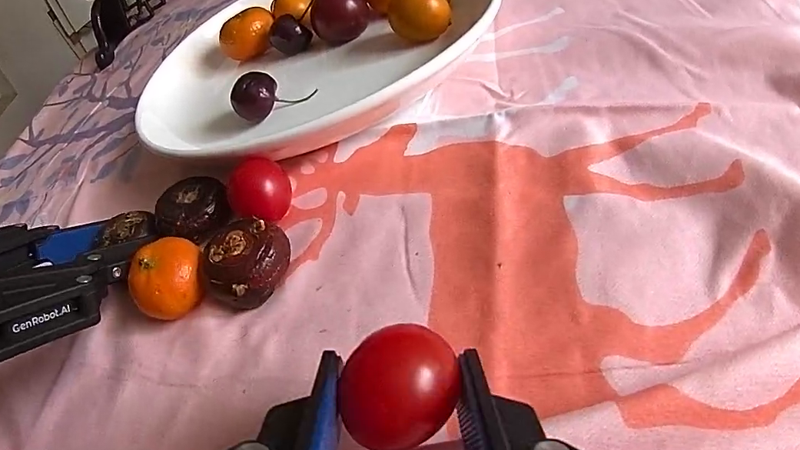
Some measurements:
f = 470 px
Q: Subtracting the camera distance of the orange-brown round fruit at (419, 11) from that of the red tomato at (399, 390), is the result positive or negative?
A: negative
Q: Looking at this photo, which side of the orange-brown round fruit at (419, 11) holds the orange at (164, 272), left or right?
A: left
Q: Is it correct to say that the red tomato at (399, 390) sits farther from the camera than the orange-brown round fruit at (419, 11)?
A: no
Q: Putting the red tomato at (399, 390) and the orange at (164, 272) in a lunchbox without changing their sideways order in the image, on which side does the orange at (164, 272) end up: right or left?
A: left
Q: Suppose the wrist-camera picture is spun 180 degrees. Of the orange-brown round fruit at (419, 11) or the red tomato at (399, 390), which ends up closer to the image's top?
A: the red tomato
